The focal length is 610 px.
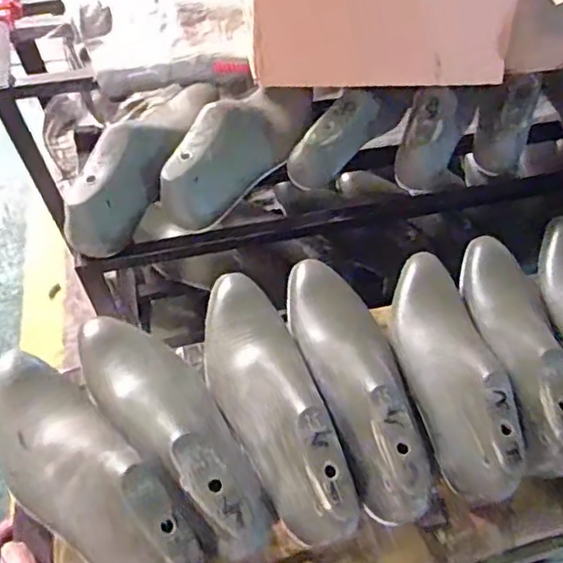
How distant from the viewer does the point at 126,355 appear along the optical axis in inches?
21.07

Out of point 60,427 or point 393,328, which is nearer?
point 60,427

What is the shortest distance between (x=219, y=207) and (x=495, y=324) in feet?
1.107

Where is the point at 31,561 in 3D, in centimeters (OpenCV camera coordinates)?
(-17.1, 19.3, 44.2)

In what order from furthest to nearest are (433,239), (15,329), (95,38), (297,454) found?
(15,329), (433,239), (95,38), (297,454)

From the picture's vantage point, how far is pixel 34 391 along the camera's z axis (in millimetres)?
499

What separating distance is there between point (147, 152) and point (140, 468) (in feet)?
1.224

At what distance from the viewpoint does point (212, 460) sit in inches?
16.76

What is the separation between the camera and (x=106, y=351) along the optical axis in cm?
53.4

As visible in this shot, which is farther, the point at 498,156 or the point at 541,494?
the point at 498,156

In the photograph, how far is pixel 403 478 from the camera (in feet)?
1.389

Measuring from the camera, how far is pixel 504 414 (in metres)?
0.447

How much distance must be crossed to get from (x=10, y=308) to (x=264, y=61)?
55.41 inches

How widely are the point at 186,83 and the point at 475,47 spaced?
380 mm

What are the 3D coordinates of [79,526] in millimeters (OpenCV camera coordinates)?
(-138, 169, 439)

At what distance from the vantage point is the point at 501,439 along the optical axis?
0.440 m

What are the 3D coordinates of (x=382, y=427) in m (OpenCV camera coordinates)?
(0.073, 0.104, 0.436)

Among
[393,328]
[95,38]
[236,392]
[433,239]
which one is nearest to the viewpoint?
[236,392]

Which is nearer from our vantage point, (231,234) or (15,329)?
(231,234)

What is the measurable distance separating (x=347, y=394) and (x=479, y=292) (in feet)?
0.607

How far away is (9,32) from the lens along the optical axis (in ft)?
2.669

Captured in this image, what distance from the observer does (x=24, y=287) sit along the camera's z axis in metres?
1.808

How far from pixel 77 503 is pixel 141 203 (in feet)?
1.128
